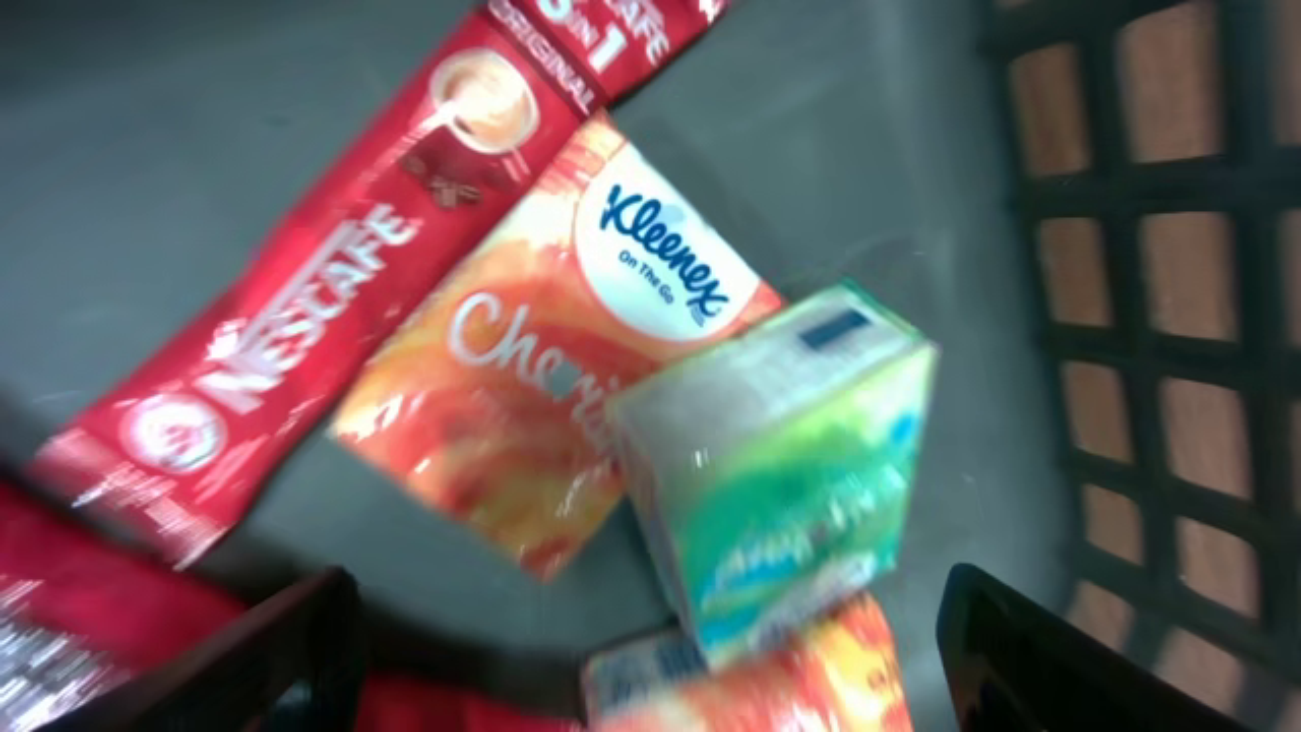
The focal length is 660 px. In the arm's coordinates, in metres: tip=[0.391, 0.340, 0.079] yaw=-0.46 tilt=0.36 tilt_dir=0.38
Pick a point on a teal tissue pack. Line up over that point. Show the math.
Teal tissue pack: pixel (769, 430)
Where the gripper would land: (583, 462)
Offset right in the image ≈ 0.022 m
Offset up in the image ≈ 0.022 m
Image right, in the arm's axes = (cos(yaw), sin(yaw)) = (cos(-0.46), sin(-0.46)) = (0.896, -0.444)
Image up, in the arm's axes = (-sin(yaw), cos(yaw)) = (0.444, 0.896)
Move = offset right · image right + offset up · image up = 0.022 · (0.896, -0.444) + 0.022 · (0.444, 0.896) = (0.029, 0.010) m
Target = tip + move = (0.391, 0.340) + (0.029, 0.010) = (0.420, 0.350) m
Distance to move = √(0.029² + 0.010²) = 0.031 m
Lined up before moving (within 0.02 m)? 0.031 ≥ 0.02, so no
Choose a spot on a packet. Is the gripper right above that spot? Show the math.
Packet: pixel (165, 456)
Where the gripper would land: (583, 462)
Offset right in the image ≈ -0.082 m
Offset up in the image ≈ 0.010 m
Image right, in the arm's axes = (cos(yaw), sin(yaw)) = (cos(-0.46), sin(-0.46)) = (0.896, -0.444)
Image up, in the arm's axes = (-sin(yaw), cos(yaw)) = (0.444, 0.896)
Move = offset right · image right + offset up · image up = -0.082 · (0.896, -0.444) + 0.010 · (0.444, 0.896) = (-0.069, 0.045) m
Target = tip + move = (0.391, 0.340) + (-0.069, 0.045) = (0.322, 0.385) m
Distance to move = √((-0.069)² + 0.045²) = 0.082 m
Lined up (within 0.02 m)? 0.082 ≥ 0.02, so no
